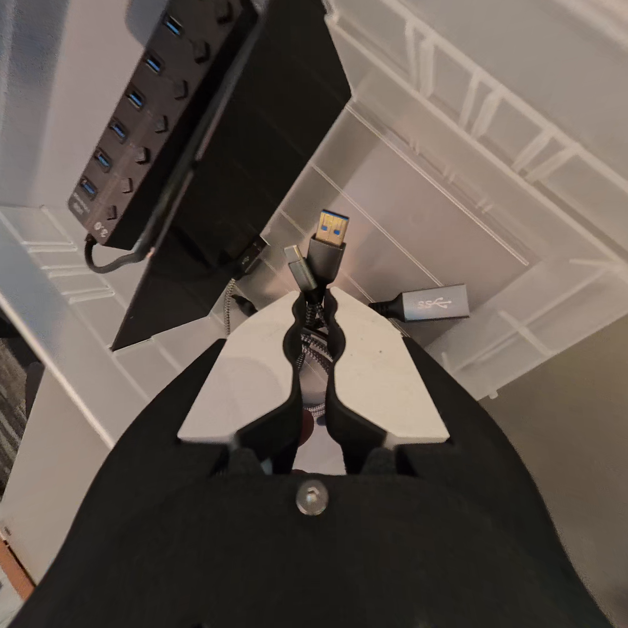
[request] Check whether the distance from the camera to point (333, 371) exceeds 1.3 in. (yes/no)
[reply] Yes
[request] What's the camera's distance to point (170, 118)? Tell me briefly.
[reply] 6.2 in from the camera.
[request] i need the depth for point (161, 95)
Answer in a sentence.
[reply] Its depth is about 6.1 in.
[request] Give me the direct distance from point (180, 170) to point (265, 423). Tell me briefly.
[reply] Best guess: 4.1 in.
